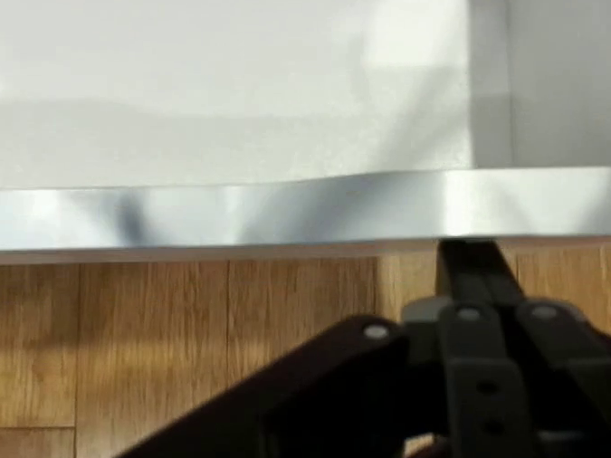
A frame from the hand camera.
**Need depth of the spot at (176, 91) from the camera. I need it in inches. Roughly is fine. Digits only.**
12

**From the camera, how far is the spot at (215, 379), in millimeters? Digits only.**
625

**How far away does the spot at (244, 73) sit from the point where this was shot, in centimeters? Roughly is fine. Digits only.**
29

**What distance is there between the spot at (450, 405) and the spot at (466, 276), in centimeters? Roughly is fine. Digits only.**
6

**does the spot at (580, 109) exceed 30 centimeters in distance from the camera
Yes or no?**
no

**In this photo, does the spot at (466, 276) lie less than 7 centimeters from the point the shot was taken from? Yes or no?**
no

